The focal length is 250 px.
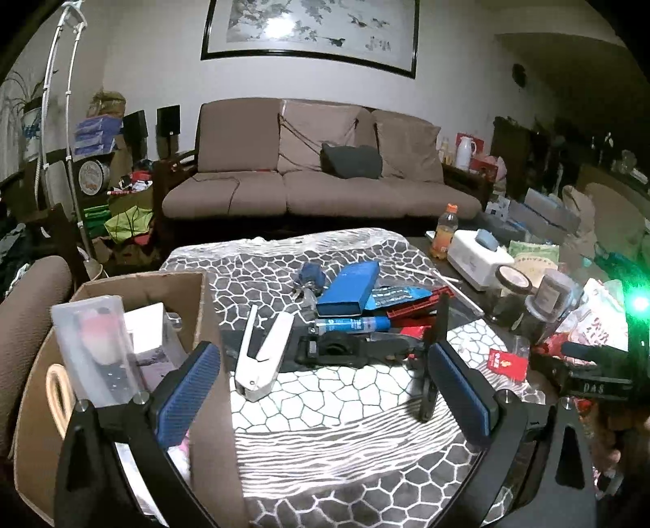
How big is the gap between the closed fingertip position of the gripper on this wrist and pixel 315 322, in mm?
265

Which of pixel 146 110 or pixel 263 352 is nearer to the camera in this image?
pixel 263 352

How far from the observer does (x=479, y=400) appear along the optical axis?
64mm

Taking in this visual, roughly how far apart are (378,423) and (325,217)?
1013 millimetres

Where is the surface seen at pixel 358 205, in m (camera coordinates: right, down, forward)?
(0.161, -0.320, 1.163)

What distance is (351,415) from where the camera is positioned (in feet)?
0.909

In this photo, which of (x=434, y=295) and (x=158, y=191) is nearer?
(x=434, y=295)

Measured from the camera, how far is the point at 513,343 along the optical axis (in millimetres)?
371

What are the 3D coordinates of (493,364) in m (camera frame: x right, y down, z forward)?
(0.291, 0.159, 0.338)

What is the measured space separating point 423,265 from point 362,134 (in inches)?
50.57

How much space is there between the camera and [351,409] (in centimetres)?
28.5

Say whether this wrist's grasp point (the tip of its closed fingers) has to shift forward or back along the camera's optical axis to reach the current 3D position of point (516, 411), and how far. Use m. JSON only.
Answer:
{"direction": "back", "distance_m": 0.077}

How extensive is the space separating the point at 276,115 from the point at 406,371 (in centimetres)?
157.4

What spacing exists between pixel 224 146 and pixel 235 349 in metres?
1.459

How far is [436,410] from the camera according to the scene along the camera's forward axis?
0.280m

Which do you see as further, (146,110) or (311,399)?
(146,110)

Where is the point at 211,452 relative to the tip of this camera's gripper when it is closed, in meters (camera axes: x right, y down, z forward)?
(-0.084, 0.100, 0.008)

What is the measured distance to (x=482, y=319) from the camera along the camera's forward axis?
44.6cm

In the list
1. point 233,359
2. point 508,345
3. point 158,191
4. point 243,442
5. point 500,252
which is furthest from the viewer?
point 158,191

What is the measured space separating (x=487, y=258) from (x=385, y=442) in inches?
18.12

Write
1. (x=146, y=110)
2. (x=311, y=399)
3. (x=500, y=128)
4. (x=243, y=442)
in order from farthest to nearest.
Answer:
(x=500, y=128)
(x=146, y=110)
(x=311, y=399)
(x=243, y=442)

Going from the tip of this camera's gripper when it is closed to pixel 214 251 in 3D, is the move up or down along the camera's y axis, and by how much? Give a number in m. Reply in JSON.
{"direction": "up", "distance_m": 0.085}

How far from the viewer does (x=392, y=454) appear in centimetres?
23.0

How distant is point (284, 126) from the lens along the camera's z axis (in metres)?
1.351

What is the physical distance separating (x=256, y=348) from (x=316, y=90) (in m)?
1.843

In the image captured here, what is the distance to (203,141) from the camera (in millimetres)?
1343

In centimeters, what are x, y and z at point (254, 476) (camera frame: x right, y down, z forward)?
(-7.6, 22.1, 19.7)
